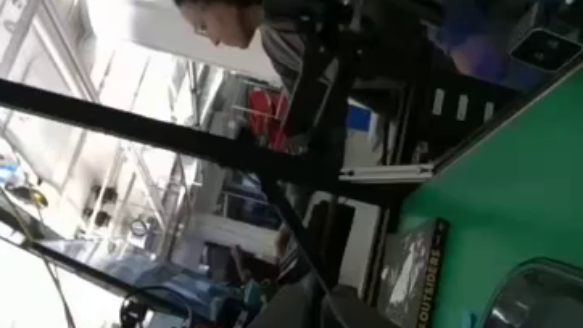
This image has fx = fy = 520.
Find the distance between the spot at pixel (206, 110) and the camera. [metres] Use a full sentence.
Seen from the camera, the spot at pixel (206, 110) lies at a depth of 5.056 metres.
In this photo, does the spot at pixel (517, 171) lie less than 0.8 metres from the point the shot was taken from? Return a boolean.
true
